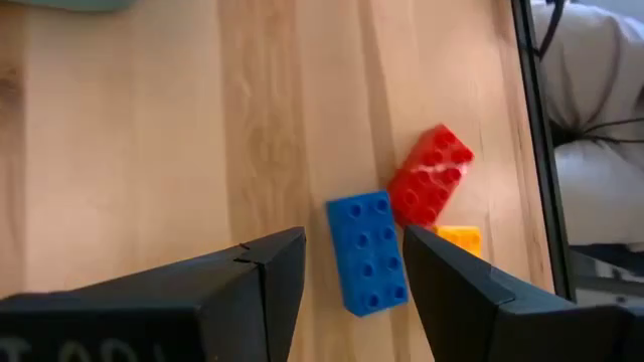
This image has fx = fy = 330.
A point further along the ray from the blue block near column 360, row 217 past the yellow block near column 461, row 235 lies on which side of the yellow block near column 461, row 235, right or left?

right

Which half of the photo should I crop off to keep the red block near column 428, row 176, right or left?

left

If the screen darkens row by row starting at the top, which of the yellow block near column 461, row 235 or the red block near column 428, row 176 goes dark first?

the red block

In an upside-down mirrored copy of this picture, flipped only top to bottom, which half holds the red block near column 428, row 176: left or right?

right

A vertical partition drawn in the image halfway between the yellow block near column 461, row 235 and the blue block near column 360, row 217 splits the picture in two. Which part holds the blue block near column 360, row 217: right or left?

left

